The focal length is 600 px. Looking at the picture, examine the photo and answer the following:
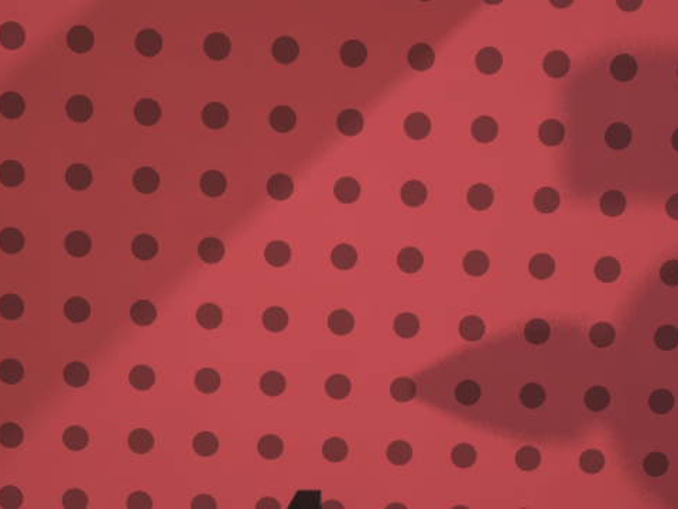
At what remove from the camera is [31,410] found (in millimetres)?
201

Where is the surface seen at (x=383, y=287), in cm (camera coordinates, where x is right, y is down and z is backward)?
(1.4, 1.1, -19.3)

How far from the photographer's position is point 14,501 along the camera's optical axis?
0.668 feet

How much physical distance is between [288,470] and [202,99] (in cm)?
12.3

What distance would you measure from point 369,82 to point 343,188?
0.112 feet

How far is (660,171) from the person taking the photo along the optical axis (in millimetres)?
187

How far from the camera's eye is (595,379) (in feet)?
0.633

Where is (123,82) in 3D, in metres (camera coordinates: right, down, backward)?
(-0.067, -0.054, -0.191)

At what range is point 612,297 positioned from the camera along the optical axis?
191mm

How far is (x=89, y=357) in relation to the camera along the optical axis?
0.652 feet

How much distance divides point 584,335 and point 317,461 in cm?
9.6

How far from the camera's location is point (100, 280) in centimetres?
19.7

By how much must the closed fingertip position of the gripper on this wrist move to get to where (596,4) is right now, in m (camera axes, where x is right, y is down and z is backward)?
(0.043, -0.128, -0.060)

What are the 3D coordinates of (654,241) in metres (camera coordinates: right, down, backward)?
(0.101, -0.004, -0.189)

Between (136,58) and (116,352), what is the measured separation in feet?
0.307

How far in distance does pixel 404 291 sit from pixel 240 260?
5.4 centimetres

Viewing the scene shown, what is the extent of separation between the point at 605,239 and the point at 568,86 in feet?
0.163

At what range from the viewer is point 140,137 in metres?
0.193

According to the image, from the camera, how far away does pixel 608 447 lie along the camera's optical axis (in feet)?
0.638
